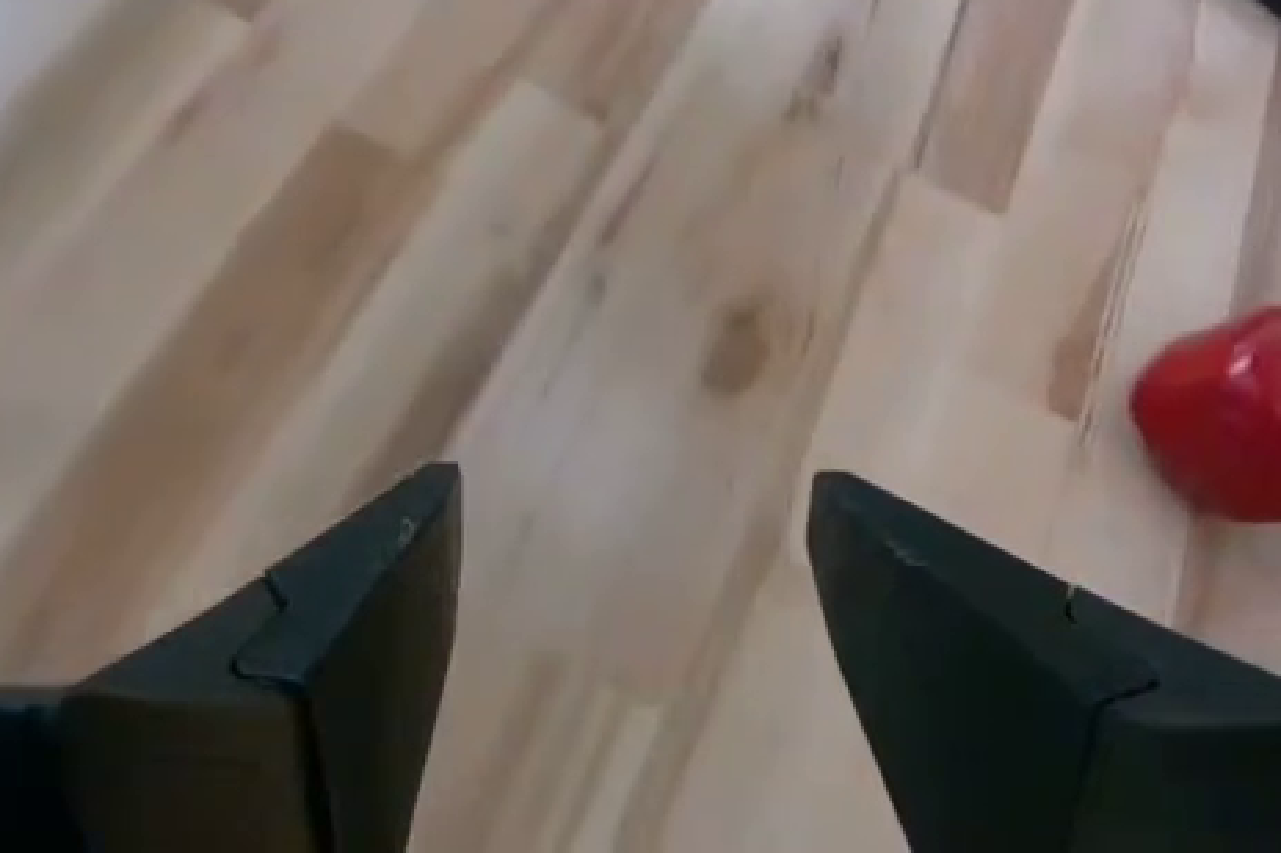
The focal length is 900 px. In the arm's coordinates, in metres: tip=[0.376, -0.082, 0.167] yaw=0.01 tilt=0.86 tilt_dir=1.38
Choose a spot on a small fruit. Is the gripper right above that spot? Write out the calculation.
Small fruit: at (1268, 401)
Where the gripper would land: (467, 693)
Offset right in the picture ≈ 0.214 m
Offset up in the picture ≈ 0.073 m
Picture right, in the arm's axes = (cos(yaw), sin(yaw)) = (cos(0.01), sin(0.01)) = (1.000, 0.010)
Picture up, in the arm's axes = (-sin(yaw), cos(yaw)) = (-0.010, 1.000)
Move = offset right × picture right + offset up × picture up = 0.214 × (1.000, 0.010) + 0.073 × (-0.010, 1.000) = (0.213, 0.075) m
New position = tip + move = (0.376, -0.082) + (0.213, 0.075) = (0.589, -0.007) m
Distance to move = √(0.213² + 0.075²) = 0.226 m
Lined up (within 0.02 m)? 0.226 ≥ 0.02, so no
